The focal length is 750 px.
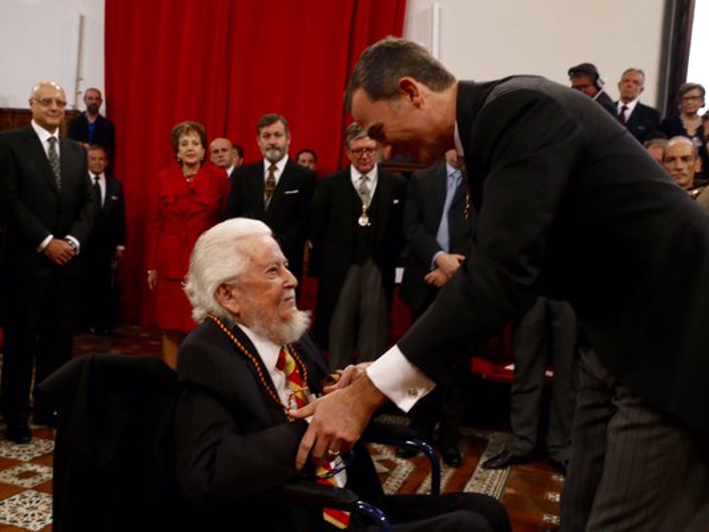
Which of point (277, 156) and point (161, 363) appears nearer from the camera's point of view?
point (161, 363)

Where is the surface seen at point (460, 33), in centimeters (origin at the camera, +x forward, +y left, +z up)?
(612, -86, 188)

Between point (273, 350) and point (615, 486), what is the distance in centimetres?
86

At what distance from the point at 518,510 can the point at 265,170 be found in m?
2.31

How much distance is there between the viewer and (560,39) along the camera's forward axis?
581 cm

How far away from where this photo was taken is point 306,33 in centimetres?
639

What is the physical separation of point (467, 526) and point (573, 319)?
2.20 m

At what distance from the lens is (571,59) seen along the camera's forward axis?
19.0 ft

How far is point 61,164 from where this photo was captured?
3.66 m

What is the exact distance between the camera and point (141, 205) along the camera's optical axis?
7.06m

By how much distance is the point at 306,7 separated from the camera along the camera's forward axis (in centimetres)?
639

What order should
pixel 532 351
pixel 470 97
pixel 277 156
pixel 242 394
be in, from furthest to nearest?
pixel 277 156 > pixel 532 351 > pixel 242 394 > pixel 470 97

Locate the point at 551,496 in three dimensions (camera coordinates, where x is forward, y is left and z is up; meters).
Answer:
(3.20, -0.83, -0.98)

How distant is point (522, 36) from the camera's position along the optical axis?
593 centimetres

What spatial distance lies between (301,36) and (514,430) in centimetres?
414

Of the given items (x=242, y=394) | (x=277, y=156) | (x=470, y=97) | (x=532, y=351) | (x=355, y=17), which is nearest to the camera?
(x=470, y=97)

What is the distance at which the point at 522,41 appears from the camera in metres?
5.93

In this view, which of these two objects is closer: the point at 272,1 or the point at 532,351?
the point at 532,351

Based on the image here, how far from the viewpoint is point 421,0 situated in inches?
244

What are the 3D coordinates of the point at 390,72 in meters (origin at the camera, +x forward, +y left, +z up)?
(1.35, -0.06, 0.35)

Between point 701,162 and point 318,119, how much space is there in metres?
3.07

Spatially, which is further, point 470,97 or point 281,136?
point 281,136

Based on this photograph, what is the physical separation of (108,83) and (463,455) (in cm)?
517
